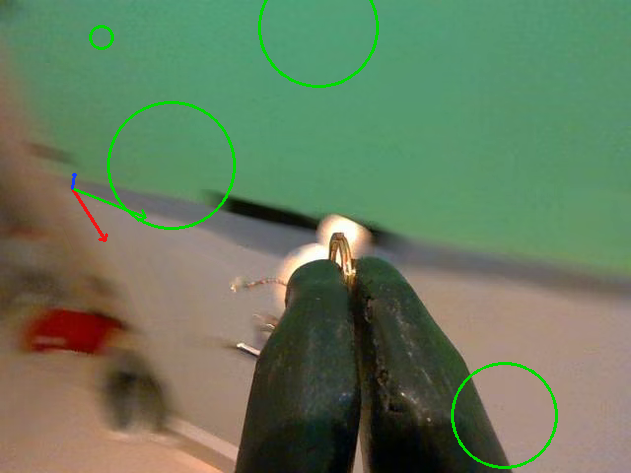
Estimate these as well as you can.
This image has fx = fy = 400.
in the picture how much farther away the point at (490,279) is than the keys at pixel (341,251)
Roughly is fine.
19 cm.
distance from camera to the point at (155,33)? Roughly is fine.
30 cm.
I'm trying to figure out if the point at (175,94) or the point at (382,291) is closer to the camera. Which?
The point at (382,291).
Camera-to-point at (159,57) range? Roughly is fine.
31 cm.
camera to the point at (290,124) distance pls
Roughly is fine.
29 cm.
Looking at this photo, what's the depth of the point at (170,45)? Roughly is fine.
30 cm.
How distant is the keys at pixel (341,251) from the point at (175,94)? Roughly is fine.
27 cm.
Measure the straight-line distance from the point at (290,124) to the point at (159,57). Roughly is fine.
12 cm.
